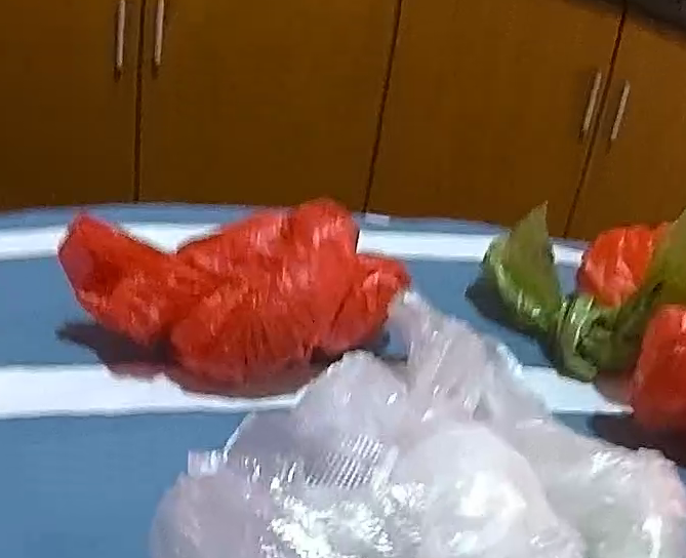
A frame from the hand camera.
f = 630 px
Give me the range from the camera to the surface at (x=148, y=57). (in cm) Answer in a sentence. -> In this image, the depth of the surface at (x=148, y=57) is roughly 90.9 centimeters.
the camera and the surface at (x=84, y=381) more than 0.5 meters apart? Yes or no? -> no
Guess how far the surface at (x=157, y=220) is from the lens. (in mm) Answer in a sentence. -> The depth of the surface at (x=157, y=220) is 352 millimeters.
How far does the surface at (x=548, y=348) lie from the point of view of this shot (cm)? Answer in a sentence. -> The z-distance from the camera to the surface at (x=548, y=348) is 29.7 centimeters.
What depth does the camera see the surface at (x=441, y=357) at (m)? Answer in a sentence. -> The camera sees the surface at (x=441, y=357) at a depth of 0.203 meters.
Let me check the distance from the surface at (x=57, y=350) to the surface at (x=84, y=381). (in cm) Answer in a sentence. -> As the crow flies, the surface at (x=57, y=350) to the surface at (x=84, y=381) is 2.4 centimeters.
